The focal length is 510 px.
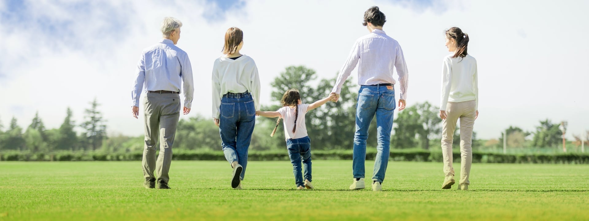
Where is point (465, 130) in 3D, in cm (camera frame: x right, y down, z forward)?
(211, 25, 627)

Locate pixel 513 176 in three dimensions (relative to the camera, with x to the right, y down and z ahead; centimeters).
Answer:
(491, 147, 1140)

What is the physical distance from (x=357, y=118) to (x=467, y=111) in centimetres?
142

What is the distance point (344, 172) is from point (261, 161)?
90.9 feet

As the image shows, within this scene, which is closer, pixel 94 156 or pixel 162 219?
pixel 162 219

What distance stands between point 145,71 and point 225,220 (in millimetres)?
3405

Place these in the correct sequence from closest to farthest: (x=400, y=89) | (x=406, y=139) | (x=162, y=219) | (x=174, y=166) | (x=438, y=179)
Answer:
(x=162, y=219) < (x=400, y=89) < (x=438, y=179) < (x=174, y=166) < (x=406, y=139)

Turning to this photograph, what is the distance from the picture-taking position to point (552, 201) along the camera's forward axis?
4512mm

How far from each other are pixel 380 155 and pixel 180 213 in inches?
112

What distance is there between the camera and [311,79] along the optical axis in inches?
2645

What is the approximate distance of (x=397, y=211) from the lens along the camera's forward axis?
3621 mm

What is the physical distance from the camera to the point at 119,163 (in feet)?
110

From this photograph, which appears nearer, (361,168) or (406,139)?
(361,168)

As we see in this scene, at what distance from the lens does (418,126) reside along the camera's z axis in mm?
79250

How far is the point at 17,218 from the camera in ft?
11.6

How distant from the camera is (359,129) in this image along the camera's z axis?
5824 millimetres

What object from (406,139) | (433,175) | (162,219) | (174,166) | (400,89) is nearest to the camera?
(162,219)

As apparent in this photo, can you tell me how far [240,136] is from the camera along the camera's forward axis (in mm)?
6031

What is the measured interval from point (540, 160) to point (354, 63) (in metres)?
36.4

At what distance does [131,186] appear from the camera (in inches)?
276

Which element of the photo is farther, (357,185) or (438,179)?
(438,179)

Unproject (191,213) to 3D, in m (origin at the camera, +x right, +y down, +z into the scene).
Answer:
(-0.72, 0.72, 3.58)

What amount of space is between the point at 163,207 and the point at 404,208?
1.84 m
